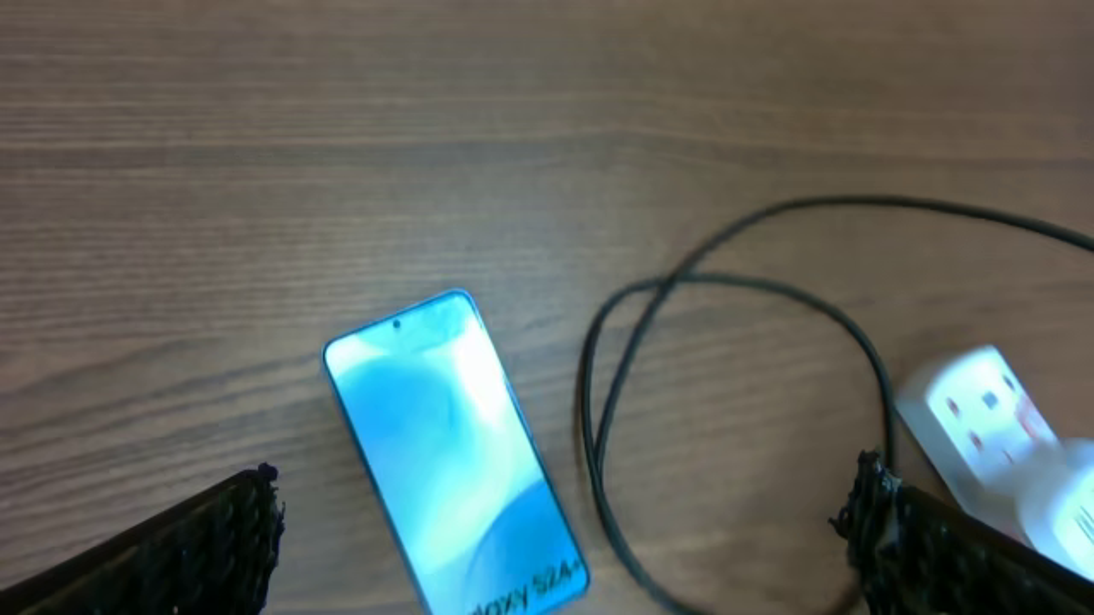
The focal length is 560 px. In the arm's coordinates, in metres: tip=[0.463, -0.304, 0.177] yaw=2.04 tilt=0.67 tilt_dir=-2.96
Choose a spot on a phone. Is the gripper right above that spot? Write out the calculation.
Phone: pixel (438, 427)
Going straight down, the gripper lands at: (464, 446)
Offset right in the picture ≈ -0.013 m
Offset up in the picture ≈ 0.008 m
Picture right, in the arm's axes = (cos(yaw), sin(yaw)) = (cos(2.04), sin(2.04)) = (-0.452, 0.892)
Picture up, in the arm's axes = (-sin(yaw), cos(yaw)) = (-0.892, -0.452)
Move = offset right · picture right + offset up · picture up = -0.013 · (-0.452, 0.892) + 0.008 · (-0.892, -0.452) = (-0.001, -0.015) m
Goal = tip + move = (0.463, -0.304) + (-0.001, -0.015) = (0.462, -0.319) m
Distance to move = √((-0.001)² + (-0.015)²) = 0.015 m
Lined up (within 0.02 m)? 0.015 < 0.02, so yes
